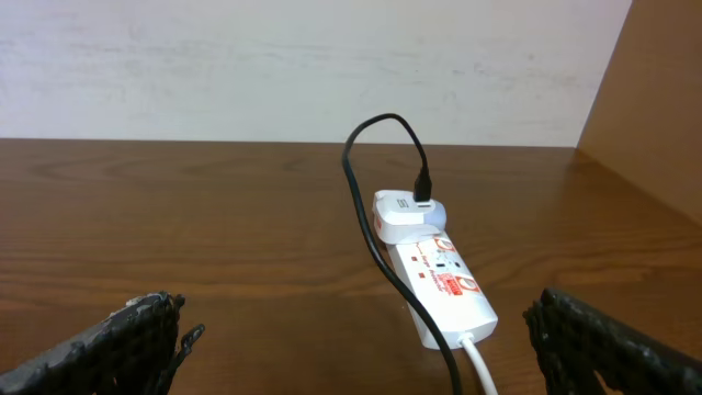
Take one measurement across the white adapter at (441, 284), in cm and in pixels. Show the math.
Actual size ≈ 15.6 cm
Edges: (395, 191), (469, 340)
Size in the image = sqrt((469 - 395)^2 + (340 - 191)^2) = 166 px
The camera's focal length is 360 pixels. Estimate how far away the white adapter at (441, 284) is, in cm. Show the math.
Depth = focal length * actual size / size in the image = 360 * 15.6 / 166 = 33.8 cm
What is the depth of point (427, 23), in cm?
55.0
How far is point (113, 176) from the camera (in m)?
0.487
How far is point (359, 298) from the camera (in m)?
0.325
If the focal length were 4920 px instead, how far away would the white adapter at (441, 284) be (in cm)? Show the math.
Depth = focal length * actual size / size in the image = 4920 * 15.6 / 166 = 462.4 cm
